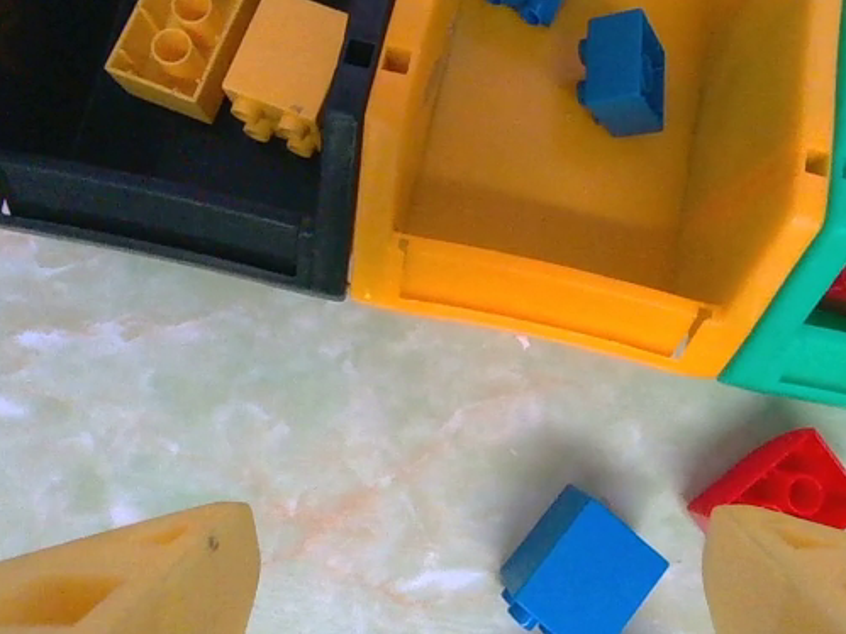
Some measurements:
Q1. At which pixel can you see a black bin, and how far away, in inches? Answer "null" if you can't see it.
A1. (151, 204), 8 inches

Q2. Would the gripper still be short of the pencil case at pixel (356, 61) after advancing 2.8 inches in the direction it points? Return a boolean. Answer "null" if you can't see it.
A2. null

